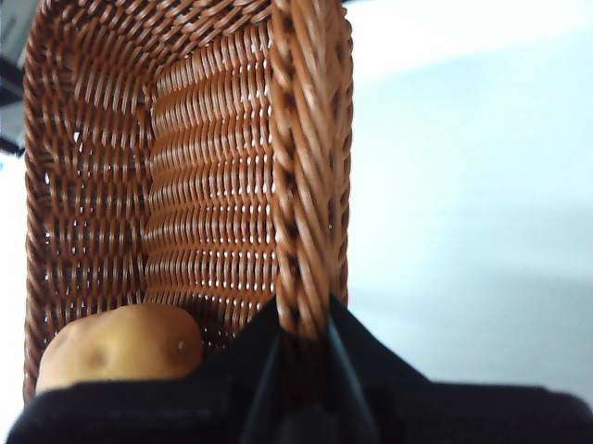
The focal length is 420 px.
The spot at pixel (510, 280) is it farther from camera than the spot at pixel (41, 333)? Reply YES or NO.

YES.

which is deeper the spot at pixel (147, 41) or the potato
Use a full sentence.

As for the spot at pixel (147, 41) and the potato, the farther away is the spot at pixel (147, 41).

How far from the spot at pixel (112, 19) is the spot at pixel (254, 238), in mm? A rough figure will do. Use a full sentence.

The distance of the spot at pixel (254, 238) from the spot at pixel (112, 19) is about 143 mm.

